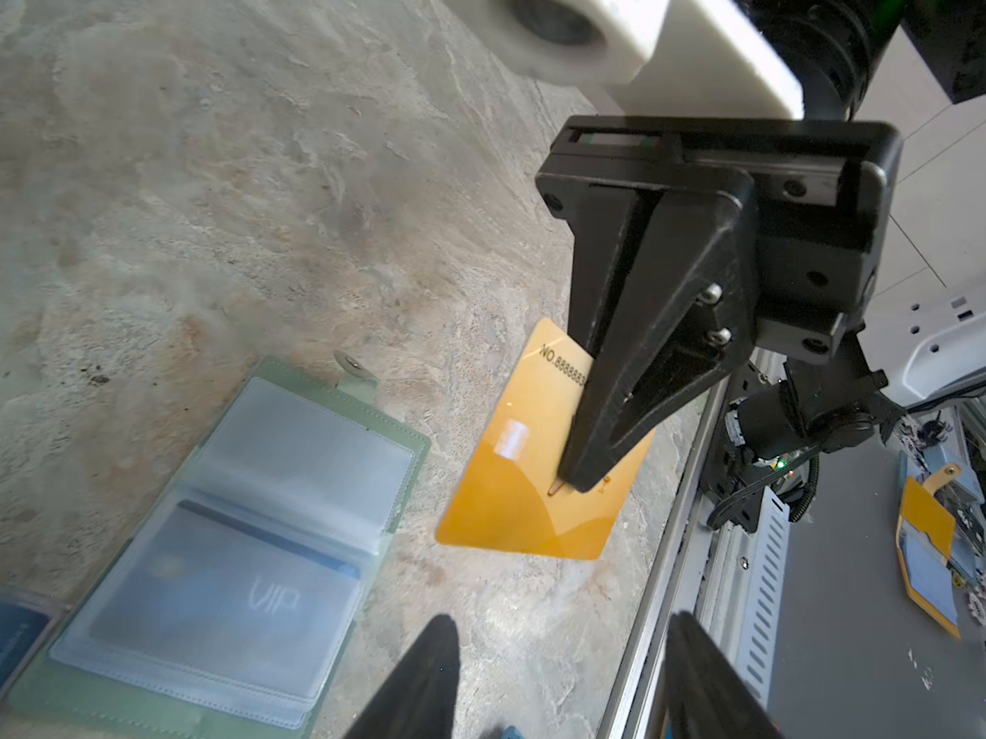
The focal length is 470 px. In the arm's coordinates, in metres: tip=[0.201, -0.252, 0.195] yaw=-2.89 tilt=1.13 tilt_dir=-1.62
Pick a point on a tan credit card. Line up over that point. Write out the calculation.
Tan credit card: pixel (507, 512)
Where the gripper would land: (344, 677)
Error right in the picture ≈ -0.003 m
Error up in the picture ≈ 0.029 m
Picture right, in the arm's axes = (cos(yaw), sin(yaw)) = (cos(-2.89), sin(-2.89)) = (-0.969, -0.249)
Picture up, in the arm's axes = (-sin(yaw), cos(yaw)) = (0.249, -0.969)
Move = error right × picture right + error up × picture up = -0.003 × (-0.969, -0.249) + 0.029 × (0.249, -0.969) = (0.010, -0.027) m
Goal = tip + move = (0.201, -0.252) + (0.010, -0.027) = (0.211, -0.279) m
Length of the move = √(0.010² + (-0.027)²) = 0.029 m
Lined up to begin with (within 0.02 m)? 0.029 ≥ 0.02, so no
